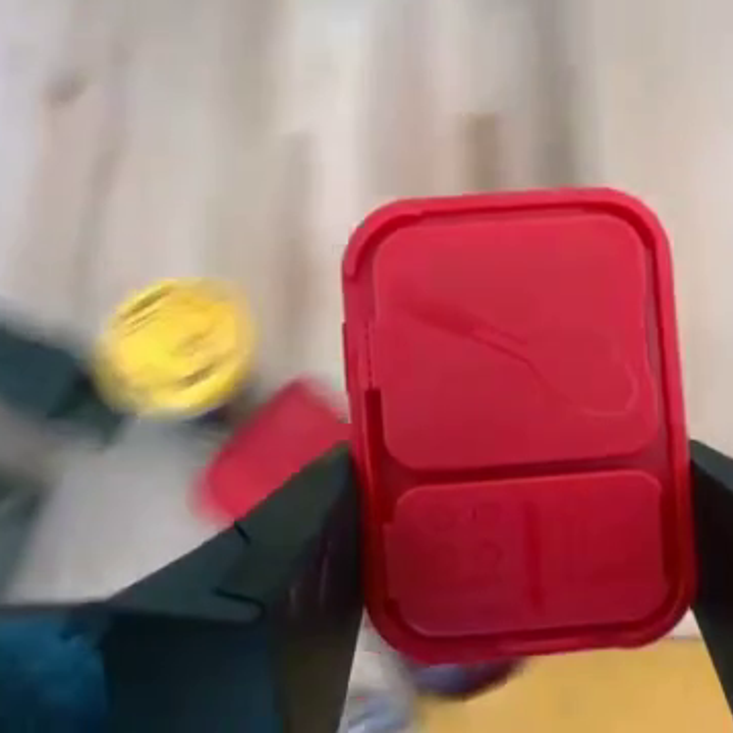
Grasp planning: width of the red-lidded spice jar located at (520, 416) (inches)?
1.8 in
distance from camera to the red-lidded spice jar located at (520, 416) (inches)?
3.6 in
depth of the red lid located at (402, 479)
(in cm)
9.2 cm
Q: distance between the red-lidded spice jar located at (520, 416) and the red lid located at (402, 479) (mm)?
19 mm
